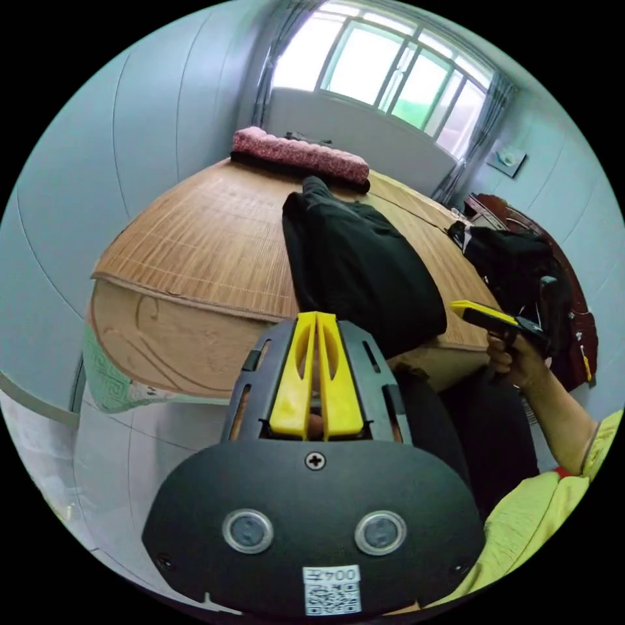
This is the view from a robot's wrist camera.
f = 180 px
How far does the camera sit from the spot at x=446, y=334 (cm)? about 37.0 centimeters
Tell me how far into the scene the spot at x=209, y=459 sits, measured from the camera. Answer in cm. about 4.3 centimeters
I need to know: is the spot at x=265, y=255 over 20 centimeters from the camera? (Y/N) Y
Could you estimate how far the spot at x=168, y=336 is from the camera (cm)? about 24.3 centimeters
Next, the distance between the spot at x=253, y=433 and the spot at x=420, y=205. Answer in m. about 1.593 meters
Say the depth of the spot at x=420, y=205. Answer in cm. about 109.3 centimeters
